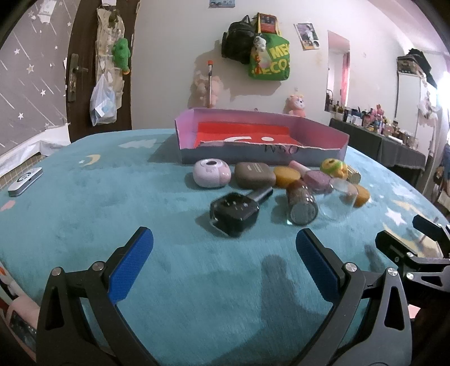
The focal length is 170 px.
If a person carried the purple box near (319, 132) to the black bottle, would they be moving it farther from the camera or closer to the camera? Closer
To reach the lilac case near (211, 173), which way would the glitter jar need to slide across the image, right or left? Left
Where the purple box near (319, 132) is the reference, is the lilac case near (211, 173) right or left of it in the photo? Left
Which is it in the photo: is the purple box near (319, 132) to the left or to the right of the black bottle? Right
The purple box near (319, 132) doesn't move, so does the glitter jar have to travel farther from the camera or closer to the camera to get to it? Farther
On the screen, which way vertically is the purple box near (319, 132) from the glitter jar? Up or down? Up
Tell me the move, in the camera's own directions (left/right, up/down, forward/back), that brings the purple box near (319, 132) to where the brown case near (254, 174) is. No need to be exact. Left: 20 centimeters, then down: 11 centimeters, then back: 16 centimeters
